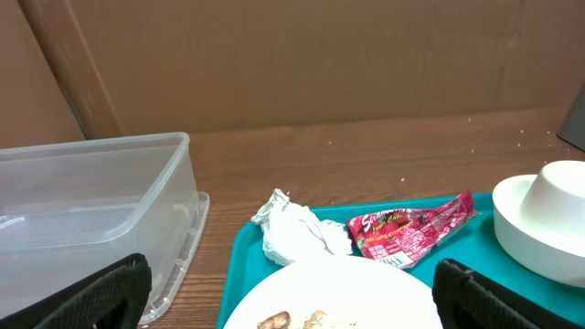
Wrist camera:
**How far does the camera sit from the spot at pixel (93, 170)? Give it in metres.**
0.394

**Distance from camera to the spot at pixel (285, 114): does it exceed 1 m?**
No

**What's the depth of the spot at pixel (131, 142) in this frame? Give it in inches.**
14.5

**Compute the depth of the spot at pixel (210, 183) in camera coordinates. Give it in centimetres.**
46.1

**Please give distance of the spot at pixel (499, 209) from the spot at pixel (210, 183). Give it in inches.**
14.6

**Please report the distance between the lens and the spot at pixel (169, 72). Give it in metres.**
0.586

